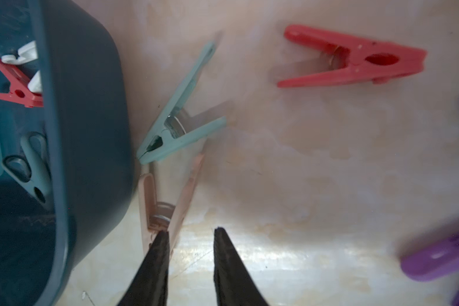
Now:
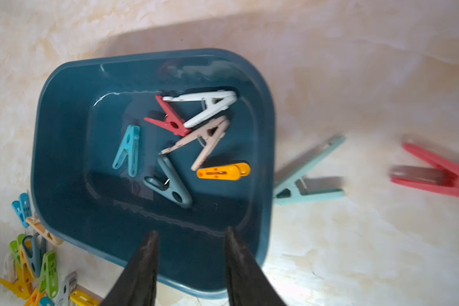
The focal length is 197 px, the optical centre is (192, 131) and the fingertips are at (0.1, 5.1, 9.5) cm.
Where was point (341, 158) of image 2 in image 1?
[220, 77]
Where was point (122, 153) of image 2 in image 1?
out of view
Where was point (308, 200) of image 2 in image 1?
[183, 142]
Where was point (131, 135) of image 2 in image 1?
out of view
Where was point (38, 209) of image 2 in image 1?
out of view
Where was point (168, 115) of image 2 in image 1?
[12, 82]
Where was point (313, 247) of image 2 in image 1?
[211, 206]
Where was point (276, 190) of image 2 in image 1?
[145, 142]
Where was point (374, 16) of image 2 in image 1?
out of view
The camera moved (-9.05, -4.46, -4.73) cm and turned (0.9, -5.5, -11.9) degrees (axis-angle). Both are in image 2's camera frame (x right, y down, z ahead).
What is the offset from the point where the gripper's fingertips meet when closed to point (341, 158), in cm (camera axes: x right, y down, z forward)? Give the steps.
Same point in image 1: (220, 77)
Lens distortion: small
Without the rotation = (220, 77) rotated by (-0.9, 5.5, 11.9) degrees = (250, 88)
Shift in x = 250 - 341 = -91 px
Pixels from centre = 250 - 192 = 58 px
Depth = (focal length · move right - pixels from centre · move ahead) / shift = (197 · (-9.05) - 58 · (-4.73)) / (-91) = (-1782.85 - (-274.34)) / (-91) = -1508.51 / (-91) = 16.6 cm
Right of the camera = (x - centre x) · depth / focal length = (341 - 192) · 16.6 / 197 = 12.6 cm
Down from the camera = (y - centre y) · depth / focal length = (158 - 131) · 16.6 / 197 = 2.3 cm
Offset = (right, down, depth) - fingertips = (12.6, 2.3, 16.6) - (0.1, 5.1, 9.5) = (12.5, -2.8, 7.1) cm
If I closed now, would that point be between the fingertips? no
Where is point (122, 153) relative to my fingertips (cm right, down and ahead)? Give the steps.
Same point in image 1: out of view, so can't triangulate
Depth by eye ≈ 24.0 cm
Right of the camera ≈ -8.5 cm
Down from the camera ≈ 2.5 cm
Offset = (right, down, depth) - fingertips = (-8.5, 2.5, 24.0) - (0.1, 5.1, 9.5) = (-8.6, -2.6, 14.5) cm
If I closed now, would that point be between the fingertips? no
